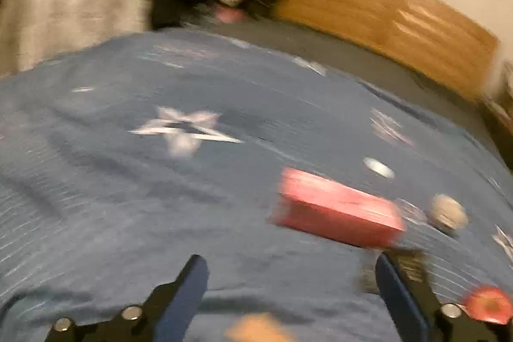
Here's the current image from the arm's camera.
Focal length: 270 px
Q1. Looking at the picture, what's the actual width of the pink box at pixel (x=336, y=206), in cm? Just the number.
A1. 6.4

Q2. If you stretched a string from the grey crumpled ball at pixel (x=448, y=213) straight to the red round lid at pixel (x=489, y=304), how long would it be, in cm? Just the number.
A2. 17.3

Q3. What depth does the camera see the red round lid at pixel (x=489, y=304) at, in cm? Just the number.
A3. 20.1

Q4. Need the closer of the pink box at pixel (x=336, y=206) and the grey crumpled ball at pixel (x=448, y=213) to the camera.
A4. pink box

